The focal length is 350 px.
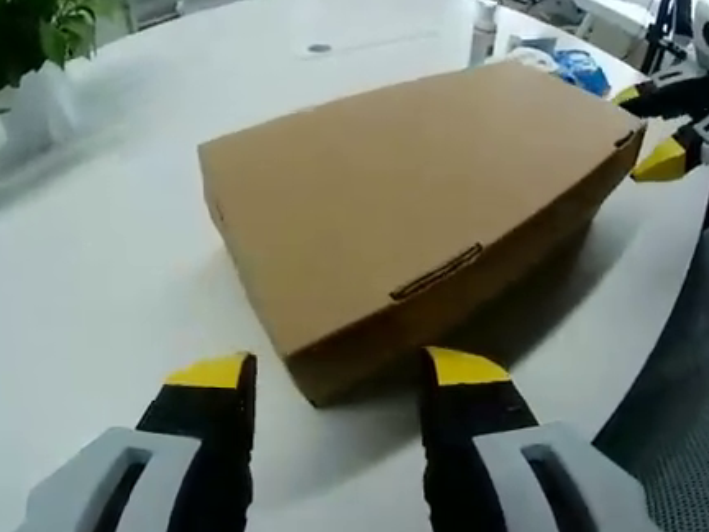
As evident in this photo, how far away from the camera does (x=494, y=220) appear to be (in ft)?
0.46

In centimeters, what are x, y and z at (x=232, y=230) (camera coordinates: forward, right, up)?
(14.6, -5.4, 1.5)

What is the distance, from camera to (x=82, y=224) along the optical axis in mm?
270

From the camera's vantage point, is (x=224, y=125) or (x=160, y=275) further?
(x=224, y=125)

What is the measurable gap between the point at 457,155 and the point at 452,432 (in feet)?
0.46

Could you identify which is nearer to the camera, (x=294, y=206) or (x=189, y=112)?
(x=294, y=206)

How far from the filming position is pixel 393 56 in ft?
1.54

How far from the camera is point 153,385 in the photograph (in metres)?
0.20

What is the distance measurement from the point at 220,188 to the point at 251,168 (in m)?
0.02

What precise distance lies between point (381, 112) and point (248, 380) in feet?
0.56

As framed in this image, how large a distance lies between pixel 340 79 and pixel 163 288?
1.149 ft

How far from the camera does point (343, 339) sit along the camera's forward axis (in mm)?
119

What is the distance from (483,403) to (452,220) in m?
0.08

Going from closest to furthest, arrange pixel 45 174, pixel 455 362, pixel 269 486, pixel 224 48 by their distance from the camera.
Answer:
pixel 455 362 < pixel 269 486 < pixel 45 174 < pixel 224 48

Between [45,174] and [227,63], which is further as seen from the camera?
[227,63]

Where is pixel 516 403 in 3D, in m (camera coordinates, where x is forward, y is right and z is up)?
(0.078, 0.041, -0.036)

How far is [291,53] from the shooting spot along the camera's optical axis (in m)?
0.48

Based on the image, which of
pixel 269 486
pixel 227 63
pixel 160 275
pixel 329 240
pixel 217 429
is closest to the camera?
pixel 217 429

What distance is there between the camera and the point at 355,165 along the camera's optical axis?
0.17 meters

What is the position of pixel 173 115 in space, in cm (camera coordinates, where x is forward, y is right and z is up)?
(37.8, -23.7, 18.9)

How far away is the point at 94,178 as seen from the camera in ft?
1.02

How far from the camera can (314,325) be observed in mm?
117

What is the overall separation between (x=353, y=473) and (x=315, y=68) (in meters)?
0.49
